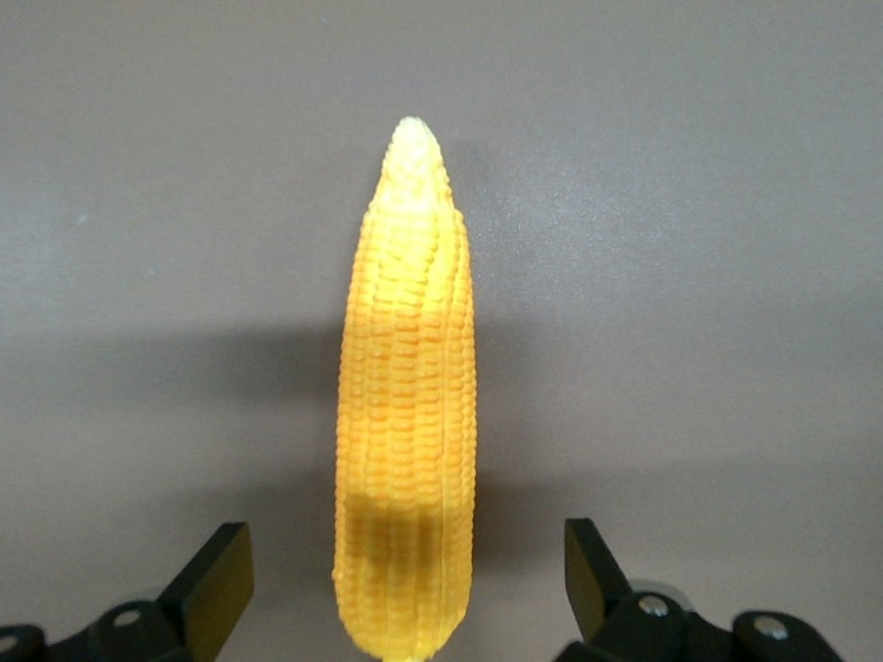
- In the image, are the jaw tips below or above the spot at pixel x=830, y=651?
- Above
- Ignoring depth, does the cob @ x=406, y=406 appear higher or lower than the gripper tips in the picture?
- Higher
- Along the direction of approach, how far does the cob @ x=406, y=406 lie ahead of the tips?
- 0.6cm
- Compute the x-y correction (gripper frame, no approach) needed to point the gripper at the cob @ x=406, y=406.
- Left by 0.1cm, then up by 3.7cm
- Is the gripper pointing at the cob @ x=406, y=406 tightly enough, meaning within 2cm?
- Nope
